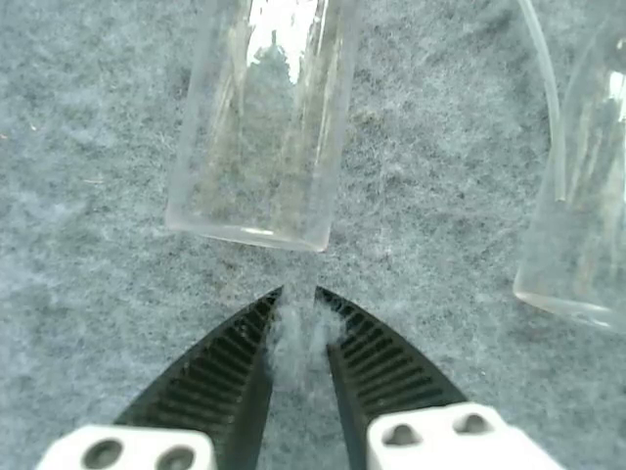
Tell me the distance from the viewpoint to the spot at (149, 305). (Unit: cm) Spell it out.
Thirteen centimetres
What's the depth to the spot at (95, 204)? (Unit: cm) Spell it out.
Fourteen centimetres
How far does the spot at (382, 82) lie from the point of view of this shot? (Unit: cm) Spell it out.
Fourteen centimetres
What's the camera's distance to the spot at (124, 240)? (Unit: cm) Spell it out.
Fourteen centimetres
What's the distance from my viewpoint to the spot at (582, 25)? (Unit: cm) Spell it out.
Fourteen centimetres
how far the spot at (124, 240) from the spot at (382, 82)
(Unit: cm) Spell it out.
Nine centimetres
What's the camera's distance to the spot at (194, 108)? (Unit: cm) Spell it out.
Fourteen centimetres
